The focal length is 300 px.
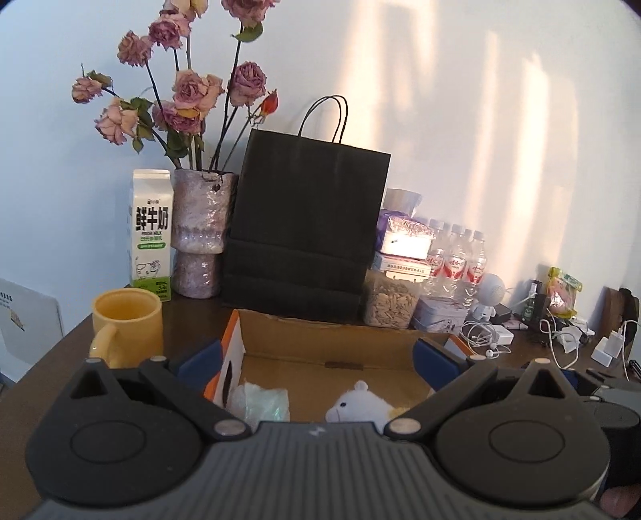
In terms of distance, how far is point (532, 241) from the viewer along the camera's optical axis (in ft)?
2.28

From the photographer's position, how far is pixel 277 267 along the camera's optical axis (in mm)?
539

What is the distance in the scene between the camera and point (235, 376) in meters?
0.33

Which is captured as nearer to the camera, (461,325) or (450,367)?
(450,367)

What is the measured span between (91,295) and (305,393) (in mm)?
660

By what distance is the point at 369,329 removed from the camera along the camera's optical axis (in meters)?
0.41

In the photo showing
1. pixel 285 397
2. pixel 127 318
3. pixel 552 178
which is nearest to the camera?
pixel 285 397

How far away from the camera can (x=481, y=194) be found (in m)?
0.65

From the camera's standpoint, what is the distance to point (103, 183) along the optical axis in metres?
0.56

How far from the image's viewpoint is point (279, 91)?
547mm

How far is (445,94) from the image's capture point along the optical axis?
22.47 inches

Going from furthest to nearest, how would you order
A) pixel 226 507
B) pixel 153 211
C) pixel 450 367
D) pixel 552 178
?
pixel 552 178 → pixel 153 211 → pixel 450 367 → pixel 226 507

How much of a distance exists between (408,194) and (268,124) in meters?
0.32

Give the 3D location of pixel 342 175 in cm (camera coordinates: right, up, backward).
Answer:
(4.1, 16.0, -50.4)

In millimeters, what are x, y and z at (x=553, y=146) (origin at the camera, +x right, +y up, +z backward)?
(689, 353, -619)

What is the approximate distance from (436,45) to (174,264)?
777 mm

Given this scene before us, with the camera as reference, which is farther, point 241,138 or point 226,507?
point 241,138

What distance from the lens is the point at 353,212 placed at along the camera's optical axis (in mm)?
517

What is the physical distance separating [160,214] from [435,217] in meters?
0.58

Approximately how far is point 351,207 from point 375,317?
0.720ft

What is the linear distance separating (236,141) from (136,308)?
1.206 ft

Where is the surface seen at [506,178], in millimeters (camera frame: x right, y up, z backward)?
(485, 230, -639)

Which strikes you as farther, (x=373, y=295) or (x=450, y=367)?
(x=373, y=295)
